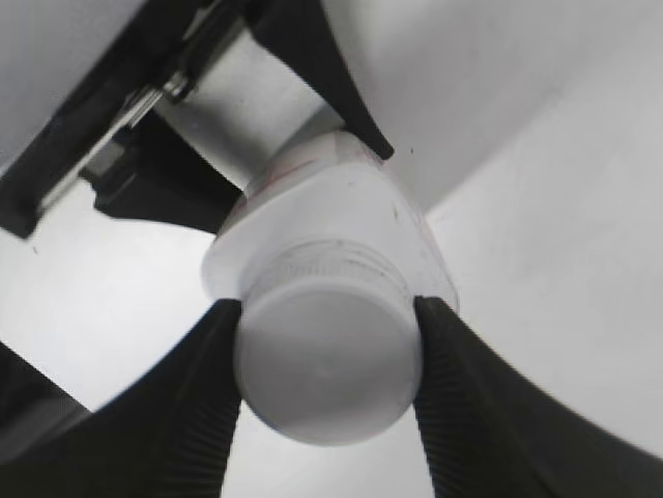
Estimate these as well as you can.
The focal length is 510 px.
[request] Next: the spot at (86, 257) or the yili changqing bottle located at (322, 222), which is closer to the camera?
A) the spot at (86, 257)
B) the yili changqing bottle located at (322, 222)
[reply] B
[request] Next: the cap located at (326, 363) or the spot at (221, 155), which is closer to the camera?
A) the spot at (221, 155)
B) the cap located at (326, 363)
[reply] B
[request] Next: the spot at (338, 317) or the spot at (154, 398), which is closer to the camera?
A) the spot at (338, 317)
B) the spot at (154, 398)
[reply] B
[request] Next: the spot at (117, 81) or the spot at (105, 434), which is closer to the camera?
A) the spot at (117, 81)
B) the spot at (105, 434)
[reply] B
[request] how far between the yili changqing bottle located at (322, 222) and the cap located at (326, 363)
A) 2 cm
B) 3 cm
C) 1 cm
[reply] B
